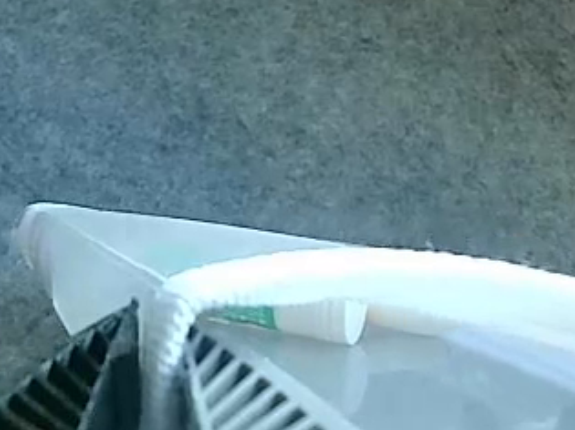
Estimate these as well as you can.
The camera sees the surface at (358,228) at a depth of 40cm.
The camera sees the surface at (196,429) at a depth of 11cm.
The camera sees the surface at (221,37) at a depth of 42cm.
The camera sees the surface at (459,37) at a depth of 47cm.
